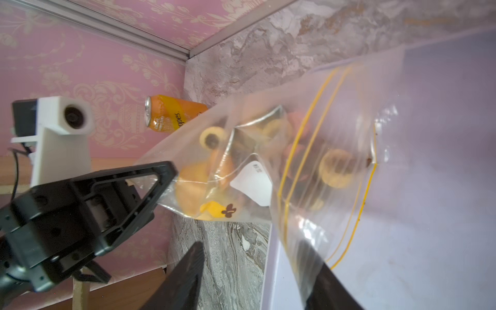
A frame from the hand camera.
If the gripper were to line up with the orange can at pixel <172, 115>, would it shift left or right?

I'd say left.

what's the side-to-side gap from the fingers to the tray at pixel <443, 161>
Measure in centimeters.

It comes to 12.4 centimeters right.

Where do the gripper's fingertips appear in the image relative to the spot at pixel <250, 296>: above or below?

The gripper's fingertips appear above the spot at pixel <250, 296> in the image.

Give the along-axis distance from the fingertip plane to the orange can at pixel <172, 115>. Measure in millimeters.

Close to 246 millimeters.

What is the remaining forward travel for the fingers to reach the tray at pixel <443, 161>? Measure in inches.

1.4 inches in the pointing direction.

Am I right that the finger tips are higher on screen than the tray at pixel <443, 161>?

No.

